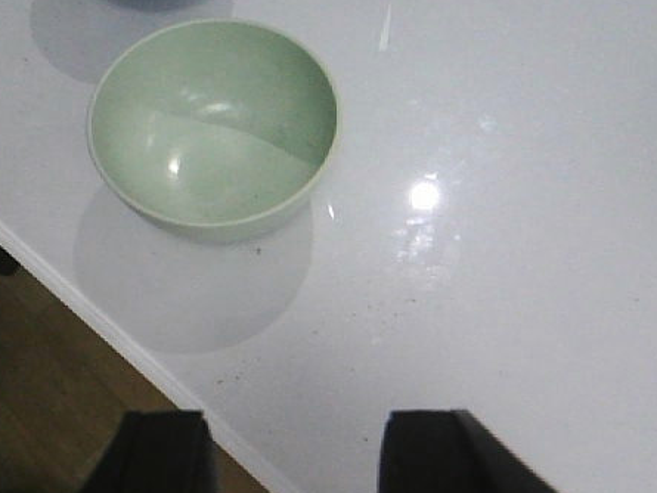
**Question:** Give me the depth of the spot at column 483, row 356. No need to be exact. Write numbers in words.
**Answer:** three hundred ninety millimetres

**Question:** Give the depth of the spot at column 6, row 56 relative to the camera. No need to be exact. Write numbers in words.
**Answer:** four hundred sixty-eight millimetres

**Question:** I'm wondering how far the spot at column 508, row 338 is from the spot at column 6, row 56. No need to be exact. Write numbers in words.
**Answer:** three hundred fifty-eight millimetres

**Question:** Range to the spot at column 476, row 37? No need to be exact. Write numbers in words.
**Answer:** four hundred ninety-five millimetres

